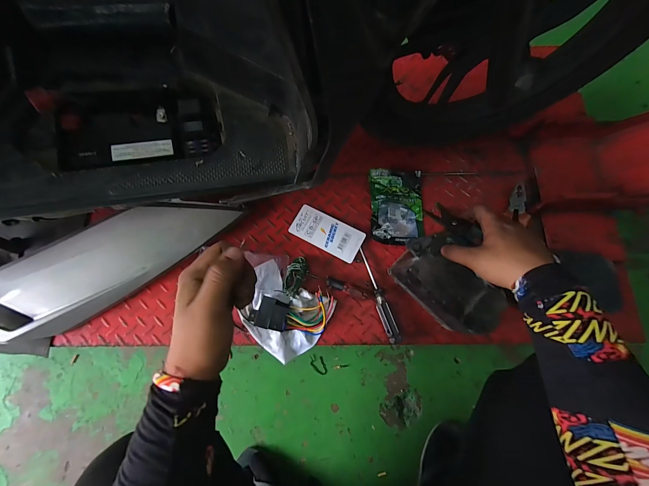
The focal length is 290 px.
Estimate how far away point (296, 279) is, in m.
0.533
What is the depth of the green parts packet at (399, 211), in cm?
59.2
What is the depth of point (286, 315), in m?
0.504
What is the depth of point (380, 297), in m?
0.537
